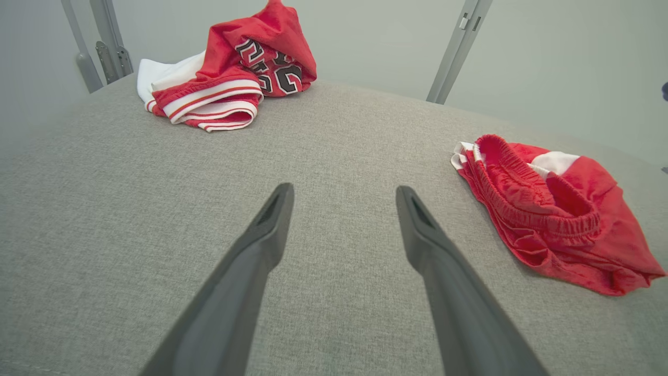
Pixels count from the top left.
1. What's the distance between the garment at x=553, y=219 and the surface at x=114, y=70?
1067 mm.
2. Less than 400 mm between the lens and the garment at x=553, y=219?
Yes.
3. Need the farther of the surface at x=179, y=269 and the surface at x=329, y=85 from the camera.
The surface at x=329, y=85.
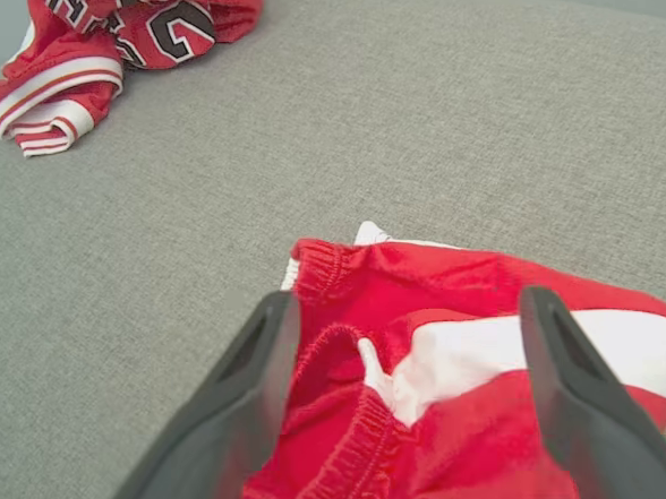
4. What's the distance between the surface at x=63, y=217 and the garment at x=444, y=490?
299 mm.
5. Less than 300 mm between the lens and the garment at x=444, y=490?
Yes.
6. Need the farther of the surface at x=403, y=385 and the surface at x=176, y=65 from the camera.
The surface at x=176, y=65.
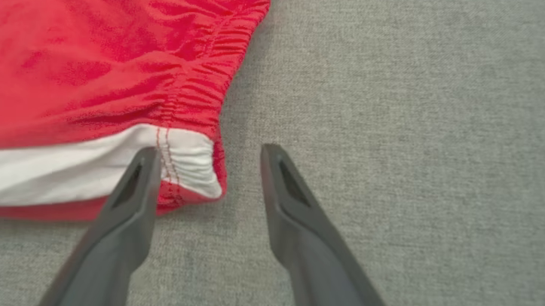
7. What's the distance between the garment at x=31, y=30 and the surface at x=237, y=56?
115 mm.
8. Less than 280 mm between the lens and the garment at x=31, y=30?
Yes.
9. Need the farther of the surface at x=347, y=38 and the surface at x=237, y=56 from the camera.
The surface at x=347, y=38.
